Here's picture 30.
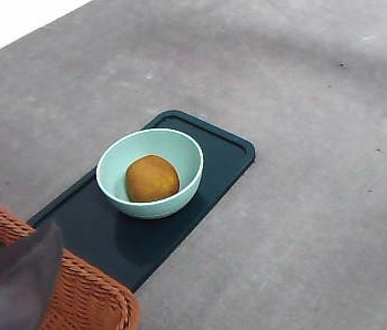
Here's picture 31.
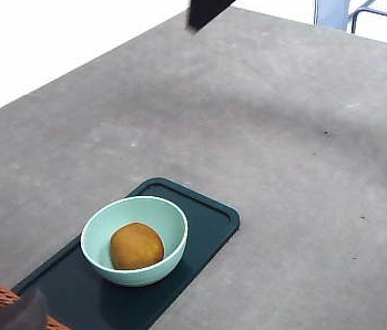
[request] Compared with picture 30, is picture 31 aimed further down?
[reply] no
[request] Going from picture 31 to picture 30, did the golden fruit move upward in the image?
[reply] yes
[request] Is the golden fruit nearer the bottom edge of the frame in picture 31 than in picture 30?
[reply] yes
